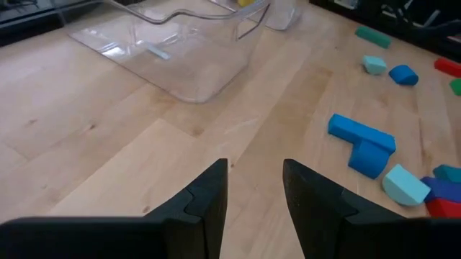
<question>If someone wants the gripper to back off from the teal block at 405,189, which way, right or left, should they move it in the camera's view?
Options: left | right</question>
<answer>left</answer>
<question>From the wrist camera's view, on which side of the gripper, right or left, could another object sit without sharing the teal block at 405,189's side?
Options: left | right</question>
<answer>left</answer>
<question>If the robot grabbed at the view's centre and missed the blue block at 346,129, which way should the next attempt move, left or right?
Options: left | right</question>
<answer>right</answer>
<question>If you crop this photo from the bottom edge upward, is the teal block at 405,189 the last of the two to be cut away, compared with the blue block at 346,129?
Options: yes | no</question>
<answer>no</answer>
